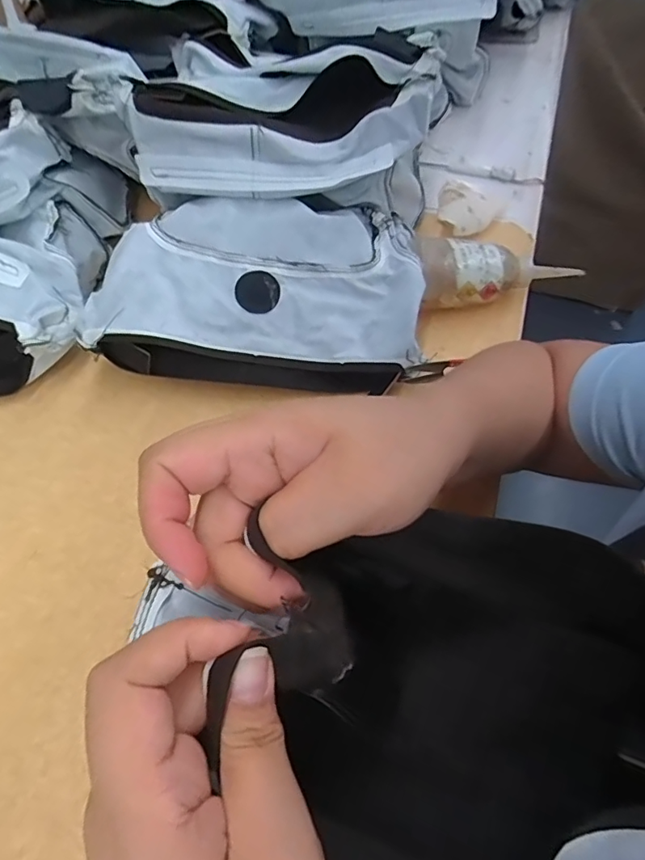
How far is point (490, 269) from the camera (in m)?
0.455
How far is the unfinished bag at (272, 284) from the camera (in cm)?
46.1
